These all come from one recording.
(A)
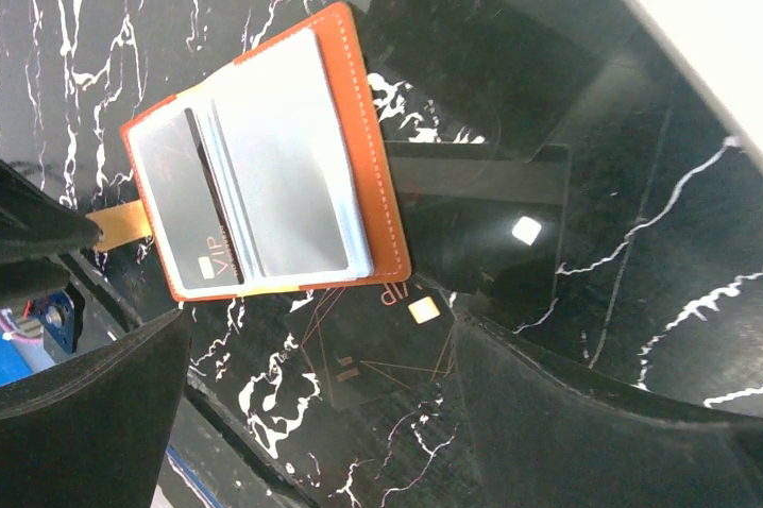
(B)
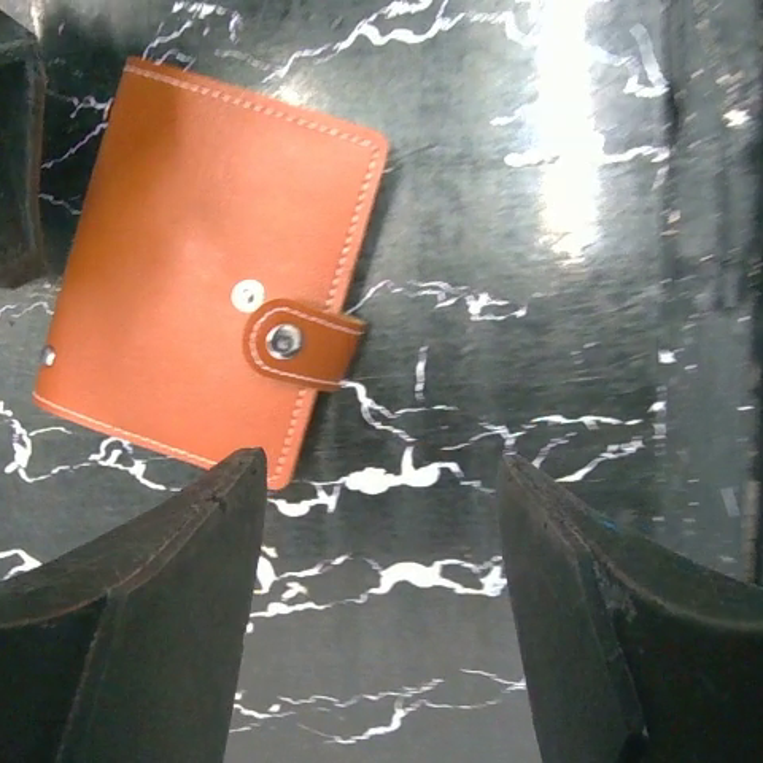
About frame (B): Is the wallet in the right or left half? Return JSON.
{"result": "left"}
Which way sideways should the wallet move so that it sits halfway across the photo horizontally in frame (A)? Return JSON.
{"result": "right"}
